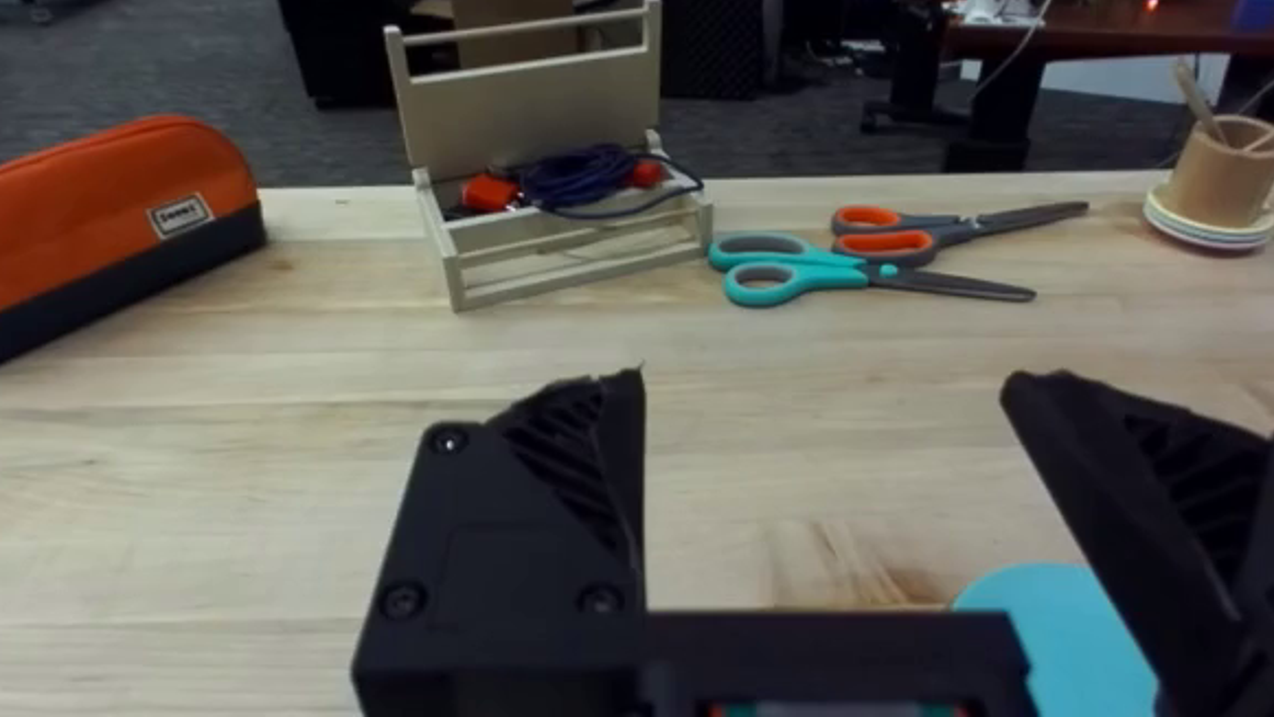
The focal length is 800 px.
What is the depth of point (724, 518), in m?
0.375
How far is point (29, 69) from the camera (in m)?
3.585
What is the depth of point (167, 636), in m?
0.329
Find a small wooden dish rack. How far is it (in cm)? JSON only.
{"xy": [503, 115], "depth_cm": 56.1}
